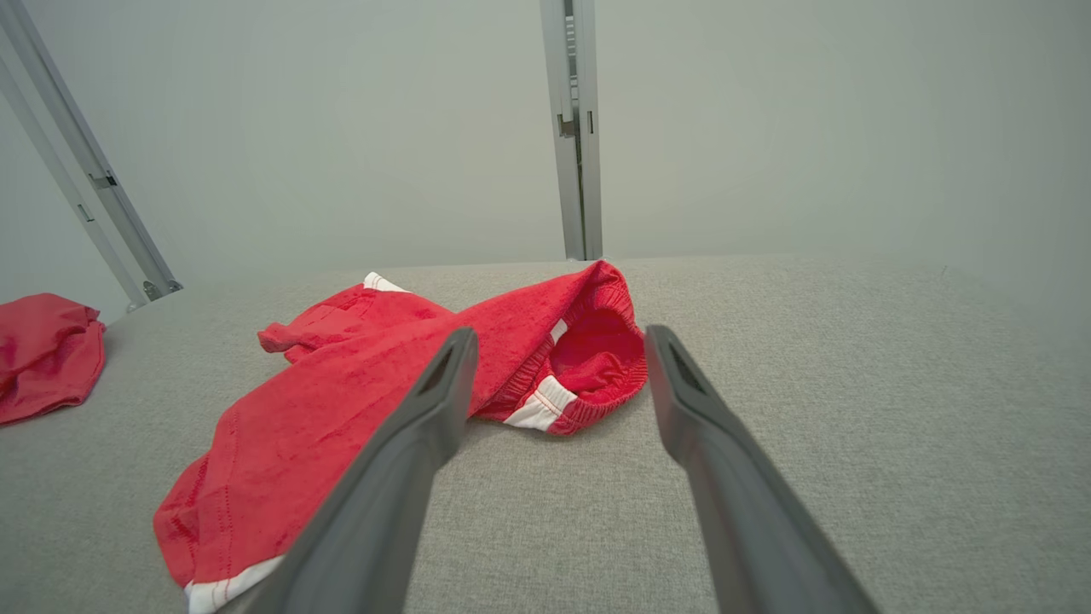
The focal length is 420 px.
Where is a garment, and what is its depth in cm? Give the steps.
Position in the image: (285, 436)
Edges: (160, 507), (622, 279)
Span in the image = √((622 − 160)² + (507 − 279)²) = 515 px
True span ≈ 33.0 cm
Distance = focal length × true span ÷ span in the image = 420 × 33.0 ÷ 515 = 26.9 cm
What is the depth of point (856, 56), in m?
0.59
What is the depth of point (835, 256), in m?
0.47
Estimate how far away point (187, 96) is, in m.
0.78
